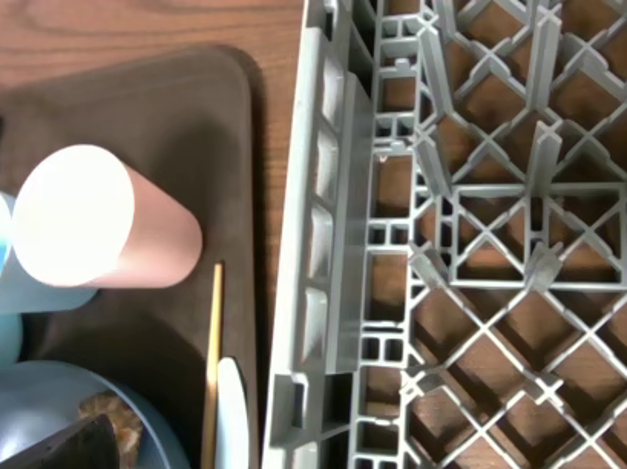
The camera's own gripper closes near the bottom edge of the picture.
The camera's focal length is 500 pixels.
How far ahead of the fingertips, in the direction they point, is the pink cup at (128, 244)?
Around 6.5 in forward.
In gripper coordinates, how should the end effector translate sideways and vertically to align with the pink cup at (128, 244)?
The gripper should go 5.1 in left and 0.8 in down.
